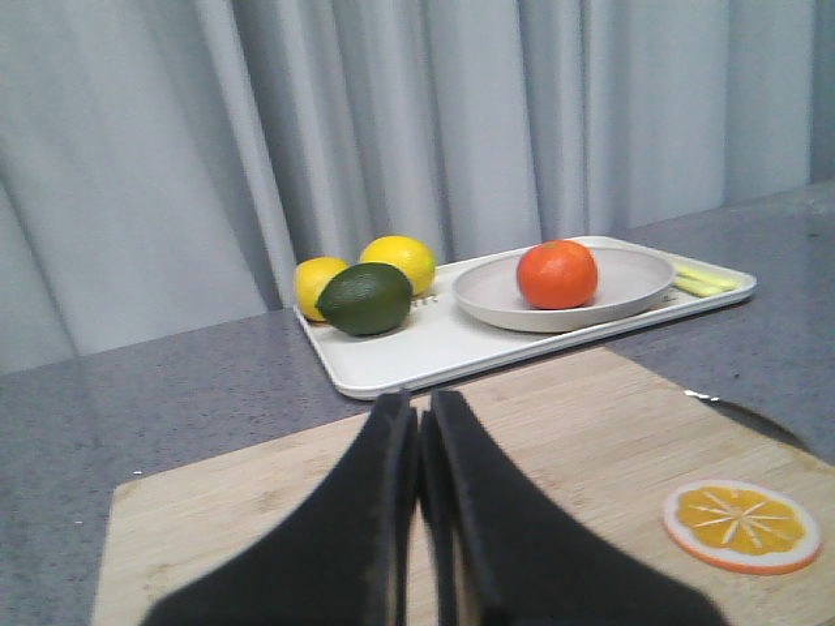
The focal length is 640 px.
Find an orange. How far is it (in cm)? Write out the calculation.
Pixel: (557, 270)
Endpoints: (517, 274), (596, 274)
Span in pixels = 596 − 517 = 79 px
Real span ≈ 6.7 cm
Depth = focal length × real span ÷ span in pixels = 640 × 6.7 ÷ 79 = 54.3 cm
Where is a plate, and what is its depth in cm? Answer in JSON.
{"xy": [633, 277], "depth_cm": 61.5}
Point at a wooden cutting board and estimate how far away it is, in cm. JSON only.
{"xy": [604, 433], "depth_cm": 35.3}
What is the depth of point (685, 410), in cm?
36.6
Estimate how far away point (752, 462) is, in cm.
31.4
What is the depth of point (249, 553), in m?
0.065
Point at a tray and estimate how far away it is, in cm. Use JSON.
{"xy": [439, 346], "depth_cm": 53.3}
